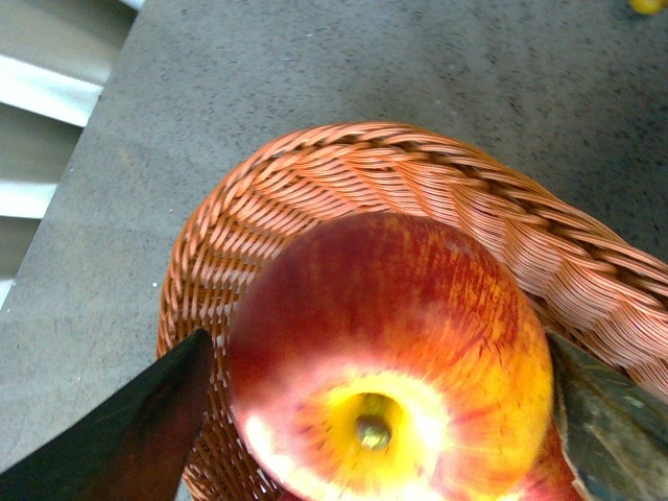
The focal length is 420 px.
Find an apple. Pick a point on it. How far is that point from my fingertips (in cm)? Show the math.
Where the fingertips would meet: at (369, 344), depth ≈ 10.2 cm
Apple: at (390, 365), depth ≈ 7.8 cm
Forward = object depth − fingertip depth = 7.8 − 10.2 = -2.4 cm
Right of the fingertips ≈ 0.2 cm
Down from the fingertips ≈ -0.1 cm
Total distance = √(forward² + right² + down²) = √((-2.4)² + 0.2² + (-0.1)²) = 2.4 cm
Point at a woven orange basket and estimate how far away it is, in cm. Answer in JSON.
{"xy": [597, 291], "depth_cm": 14.7}
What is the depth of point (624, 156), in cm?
19.5
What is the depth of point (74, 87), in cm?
38.8
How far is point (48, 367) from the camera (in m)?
0.433
